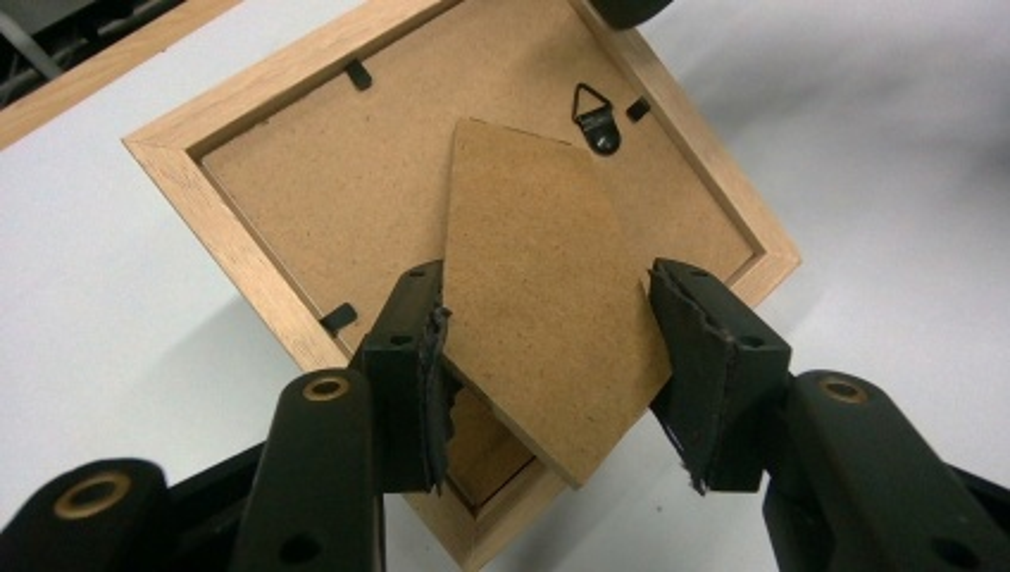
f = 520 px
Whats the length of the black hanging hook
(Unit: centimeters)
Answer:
I'd guess 1.8 cm.
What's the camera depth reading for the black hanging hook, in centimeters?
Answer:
Approximately 12.4 cm.
